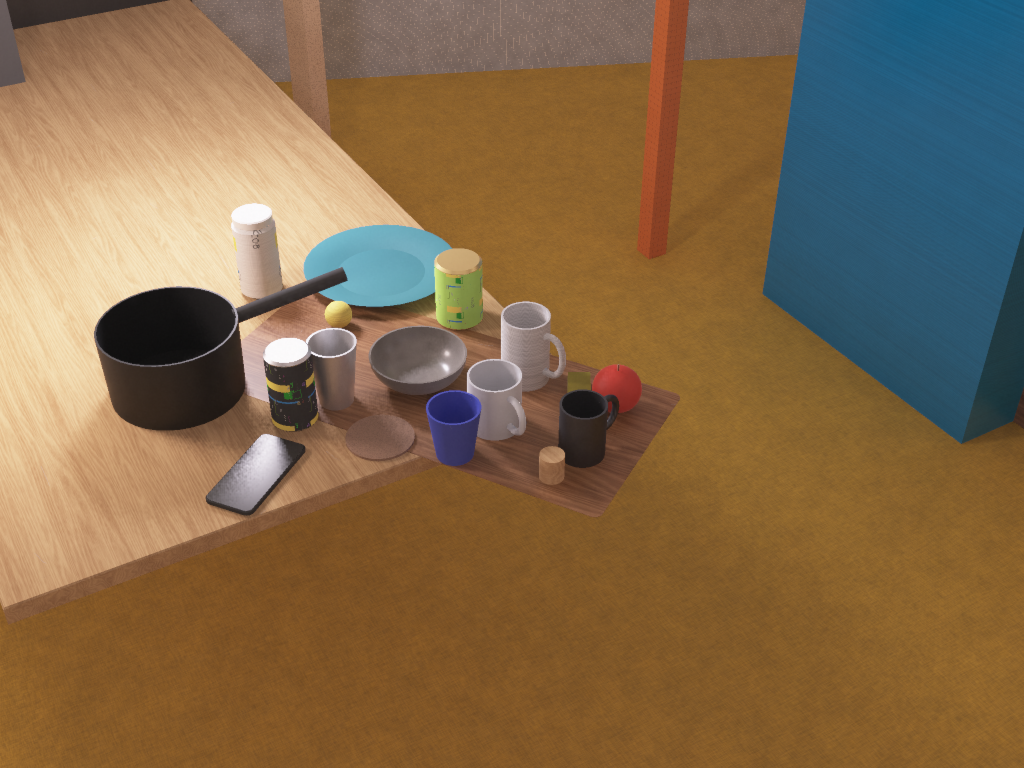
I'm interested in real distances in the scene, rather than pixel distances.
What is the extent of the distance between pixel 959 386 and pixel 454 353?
145.2 centimetres

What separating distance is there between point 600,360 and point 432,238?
3.503 feet

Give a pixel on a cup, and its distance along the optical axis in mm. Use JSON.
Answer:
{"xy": [334, 366], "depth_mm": 1784}

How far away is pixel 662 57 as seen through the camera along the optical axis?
319.6cm

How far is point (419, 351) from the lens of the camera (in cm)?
193.4

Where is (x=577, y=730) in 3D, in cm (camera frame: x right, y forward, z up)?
(11.7, 228.8, -62.2)

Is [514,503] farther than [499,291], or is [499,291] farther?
[499,291]

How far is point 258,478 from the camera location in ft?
5.620

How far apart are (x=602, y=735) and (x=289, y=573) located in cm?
73.0

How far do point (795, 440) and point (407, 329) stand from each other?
1.309 metres

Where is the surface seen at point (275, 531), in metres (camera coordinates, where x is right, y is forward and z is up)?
(-0.498, 2.688, -0.311)

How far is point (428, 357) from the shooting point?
193.1cm

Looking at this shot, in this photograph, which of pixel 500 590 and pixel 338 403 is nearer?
pixel 338 403

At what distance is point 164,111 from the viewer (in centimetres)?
261.7

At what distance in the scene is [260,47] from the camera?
4383 mm

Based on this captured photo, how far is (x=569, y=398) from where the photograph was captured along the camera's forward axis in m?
1.743

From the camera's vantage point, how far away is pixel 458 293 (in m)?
1.956

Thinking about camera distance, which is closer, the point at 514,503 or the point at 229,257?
the point at 229,257
